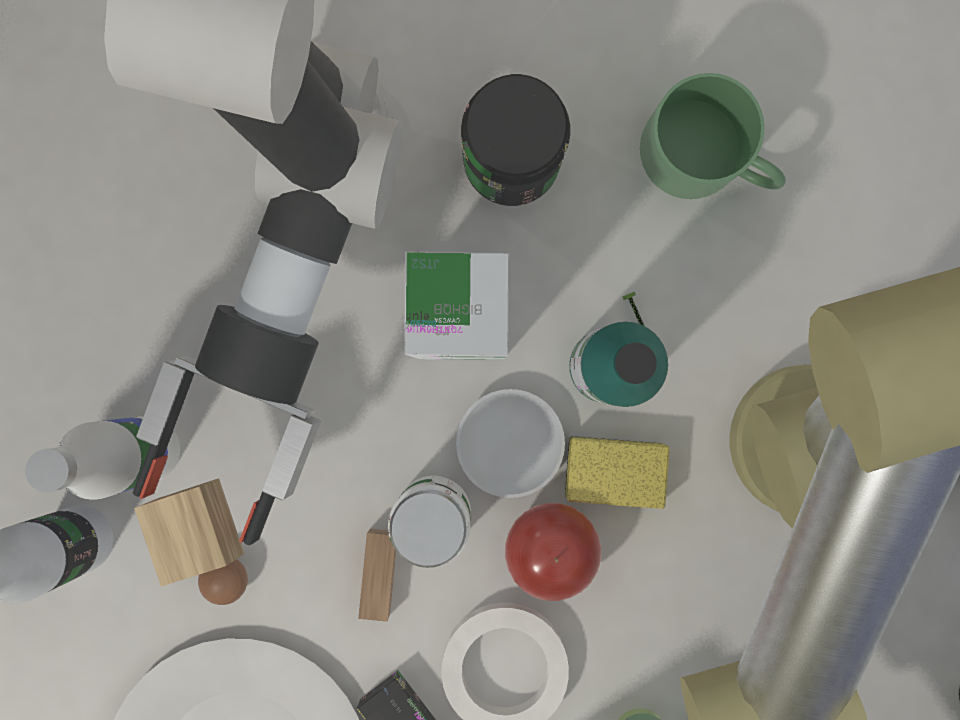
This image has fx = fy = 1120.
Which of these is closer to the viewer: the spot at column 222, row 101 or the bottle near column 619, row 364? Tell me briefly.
Closer: the spot at column 222, row 101

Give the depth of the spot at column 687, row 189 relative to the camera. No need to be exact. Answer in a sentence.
It's 96cm away.

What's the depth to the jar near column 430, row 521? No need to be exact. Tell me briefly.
Maybe 88cm.

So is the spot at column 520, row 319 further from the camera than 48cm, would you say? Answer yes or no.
Yes.

